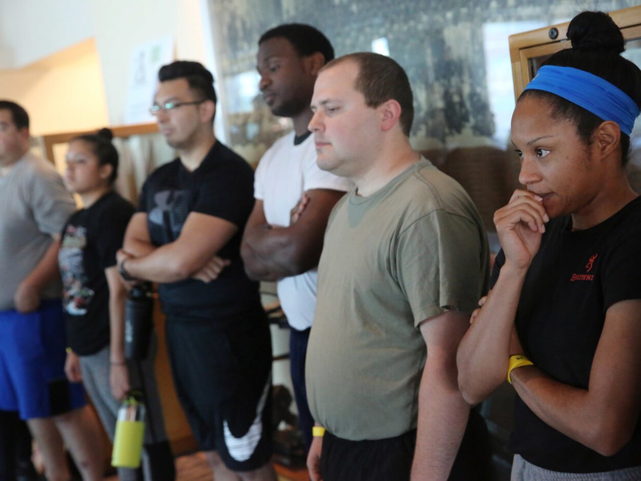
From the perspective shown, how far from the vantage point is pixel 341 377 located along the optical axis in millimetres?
1527

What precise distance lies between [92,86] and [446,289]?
6594mm

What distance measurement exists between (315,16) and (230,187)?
79cm

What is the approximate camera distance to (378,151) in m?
1.58

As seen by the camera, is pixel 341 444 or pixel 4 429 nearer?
pixel 341 444

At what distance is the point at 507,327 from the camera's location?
1.17 m

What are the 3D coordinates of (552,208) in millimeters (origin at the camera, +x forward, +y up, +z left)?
(1122, 51, -372)

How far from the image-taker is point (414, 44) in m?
2.15

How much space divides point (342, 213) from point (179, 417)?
220 cm

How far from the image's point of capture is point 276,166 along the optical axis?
2.18m

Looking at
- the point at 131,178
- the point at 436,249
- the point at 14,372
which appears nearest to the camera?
the point at 436,249

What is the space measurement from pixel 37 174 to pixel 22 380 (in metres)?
0.95

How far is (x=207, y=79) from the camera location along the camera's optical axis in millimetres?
2495

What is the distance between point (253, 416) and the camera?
2.34 meters

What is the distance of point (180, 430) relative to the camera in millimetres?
3516

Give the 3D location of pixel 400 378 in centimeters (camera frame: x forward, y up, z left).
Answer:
(149, -30, -17)

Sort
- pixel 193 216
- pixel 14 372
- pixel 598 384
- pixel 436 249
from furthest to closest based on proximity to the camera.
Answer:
pixel 14 372, pixel 193 216, pixel 436 249, pixel 598 384

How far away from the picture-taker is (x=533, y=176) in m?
1.14

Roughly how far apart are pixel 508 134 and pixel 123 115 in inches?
123

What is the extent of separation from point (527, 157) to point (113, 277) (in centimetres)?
197

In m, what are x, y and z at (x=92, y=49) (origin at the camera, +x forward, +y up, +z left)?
(5.50, 1.50, 1.79)

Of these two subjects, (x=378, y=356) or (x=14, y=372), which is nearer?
(x=378, y=356)
